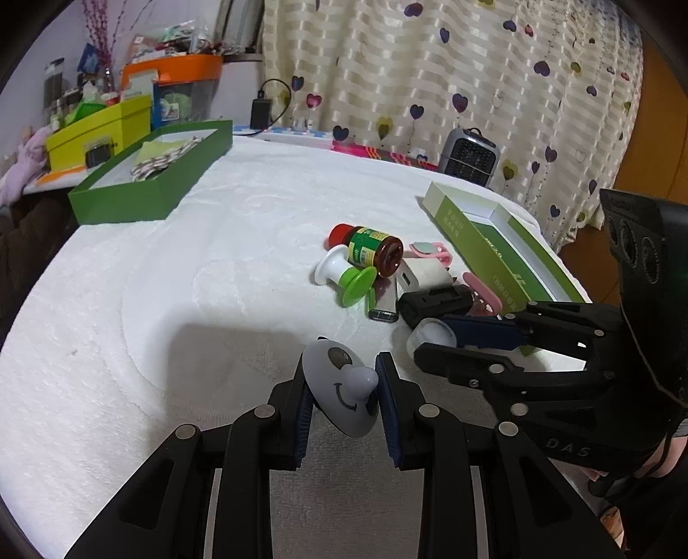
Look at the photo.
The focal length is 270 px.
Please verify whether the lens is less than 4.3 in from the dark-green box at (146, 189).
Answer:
no
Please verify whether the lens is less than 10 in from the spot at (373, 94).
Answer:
no
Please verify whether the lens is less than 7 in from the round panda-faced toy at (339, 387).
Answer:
yes
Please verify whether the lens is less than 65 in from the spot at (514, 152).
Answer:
yes
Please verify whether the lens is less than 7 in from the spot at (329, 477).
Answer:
yes
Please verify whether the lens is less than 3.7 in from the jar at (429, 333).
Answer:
no
